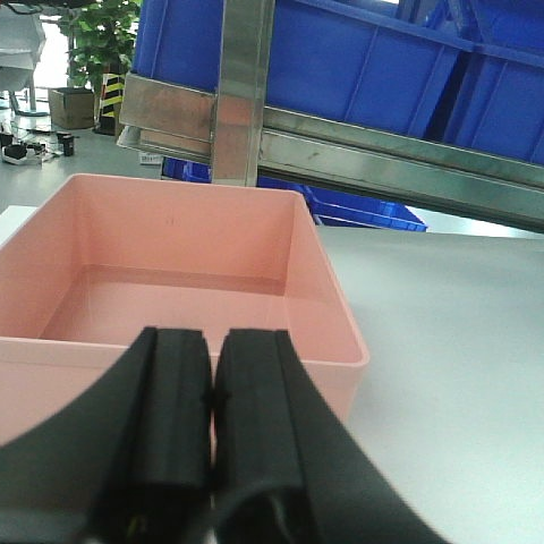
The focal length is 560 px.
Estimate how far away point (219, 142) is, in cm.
65.3
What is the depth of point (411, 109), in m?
0.776
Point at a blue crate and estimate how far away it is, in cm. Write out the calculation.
Pixel: (516, 110)
Edge pixels: (511, 156), (533, 54)
Size in the image = sqrt((533 - 511)**2 + (156 - 54)**2) = 104 px
Real size ~ 14.2 cm
Distance from the camera = focal length * real size / size in the image = 560 * 14.2 / 104 = 76.5 cm
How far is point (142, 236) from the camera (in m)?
0.583
